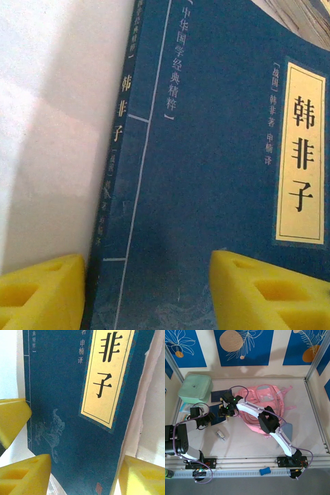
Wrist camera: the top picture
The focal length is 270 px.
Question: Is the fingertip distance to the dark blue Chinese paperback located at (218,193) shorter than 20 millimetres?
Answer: No.

